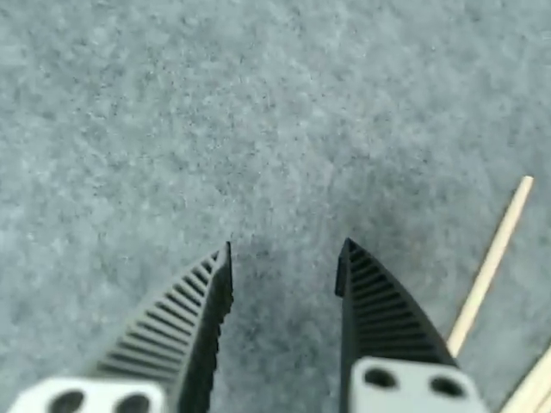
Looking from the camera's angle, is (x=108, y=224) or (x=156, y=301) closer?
(x=156, y=301)

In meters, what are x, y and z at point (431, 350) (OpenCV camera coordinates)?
(0.035, 0.030, 0.085)

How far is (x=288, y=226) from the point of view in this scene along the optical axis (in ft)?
0.512

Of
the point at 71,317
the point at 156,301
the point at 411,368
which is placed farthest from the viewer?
the point at 71,317

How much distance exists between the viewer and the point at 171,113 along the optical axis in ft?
0.497

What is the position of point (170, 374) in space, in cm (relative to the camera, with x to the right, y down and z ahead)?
(-2.1, 3.4, 8.0)

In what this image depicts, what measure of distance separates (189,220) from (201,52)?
0.067 meters

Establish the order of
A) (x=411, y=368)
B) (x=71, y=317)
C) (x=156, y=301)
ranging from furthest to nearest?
(x=71, y=317)
(x=156, y=301)
(x=411, y=368)

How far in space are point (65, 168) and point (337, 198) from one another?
0.106 m

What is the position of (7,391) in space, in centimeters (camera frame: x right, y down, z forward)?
(-9.4, 6.4, 13.6)

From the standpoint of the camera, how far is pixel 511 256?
168mm

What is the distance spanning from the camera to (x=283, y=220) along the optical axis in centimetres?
15.6

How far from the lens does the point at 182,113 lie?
152 mm

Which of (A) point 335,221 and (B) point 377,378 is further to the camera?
(A) point 335,221

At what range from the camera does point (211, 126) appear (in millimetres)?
154

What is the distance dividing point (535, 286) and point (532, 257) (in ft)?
0.041

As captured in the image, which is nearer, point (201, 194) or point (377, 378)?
point (377, 378)

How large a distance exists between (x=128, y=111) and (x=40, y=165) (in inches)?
1.51

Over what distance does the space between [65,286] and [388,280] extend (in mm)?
115

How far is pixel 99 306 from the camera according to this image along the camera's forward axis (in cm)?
14.4

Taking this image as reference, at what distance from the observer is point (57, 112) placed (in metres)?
0.146

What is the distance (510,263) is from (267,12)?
0.148 m

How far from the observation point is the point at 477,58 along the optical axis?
0.569ft
